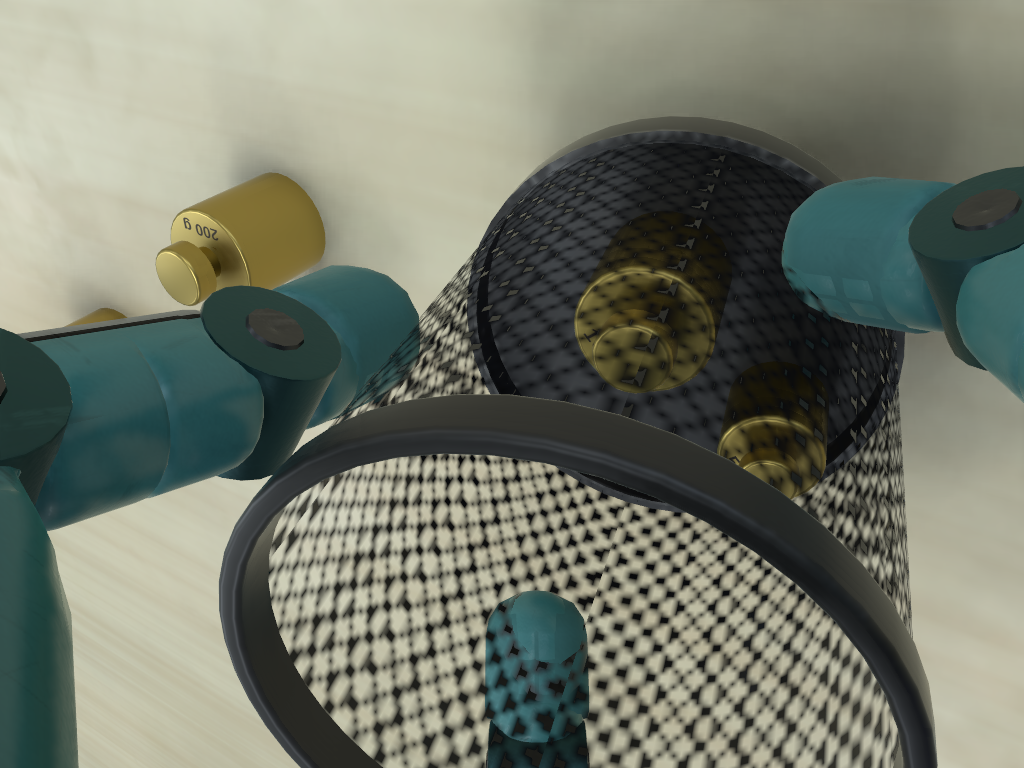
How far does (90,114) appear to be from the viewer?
293 mm

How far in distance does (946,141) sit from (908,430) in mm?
63

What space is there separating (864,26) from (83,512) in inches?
5.84

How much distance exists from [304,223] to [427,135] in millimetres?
51

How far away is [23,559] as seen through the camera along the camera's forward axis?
0.067 m

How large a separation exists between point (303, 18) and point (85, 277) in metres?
0.169

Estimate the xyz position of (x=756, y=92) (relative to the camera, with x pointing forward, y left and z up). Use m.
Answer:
(0.177, -0.048, 0.057)

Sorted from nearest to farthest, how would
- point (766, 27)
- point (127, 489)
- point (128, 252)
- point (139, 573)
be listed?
point (127, 489) < point (766, 27) < point (128, 252) < point (139, 573)

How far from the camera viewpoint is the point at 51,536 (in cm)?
50.1

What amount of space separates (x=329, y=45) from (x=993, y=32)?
15.0cm

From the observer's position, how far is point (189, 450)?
92 millimetres

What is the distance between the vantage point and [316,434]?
31.5cm

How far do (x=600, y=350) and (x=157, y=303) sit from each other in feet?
0.763

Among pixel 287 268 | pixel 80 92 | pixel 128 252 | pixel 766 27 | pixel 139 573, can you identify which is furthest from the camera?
pixel 139 573

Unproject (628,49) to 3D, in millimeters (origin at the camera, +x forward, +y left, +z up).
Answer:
(186, -24, 69)

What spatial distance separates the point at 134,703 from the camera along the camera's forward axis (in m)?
0.568

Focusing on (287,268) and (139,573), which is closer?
(287,268)

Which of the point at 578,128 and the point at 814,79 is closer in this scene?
the point at 814,79

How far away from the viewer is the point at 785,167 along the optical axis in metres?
0.147

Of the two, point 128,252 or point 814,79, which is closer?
point 814,79

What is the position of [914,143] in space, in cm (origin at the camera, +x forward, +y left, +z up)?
(16.6, -7.4, 4.4)

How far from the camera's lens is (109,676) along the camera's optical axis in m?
0.568

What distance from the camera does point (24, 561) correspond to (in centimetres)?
6.7
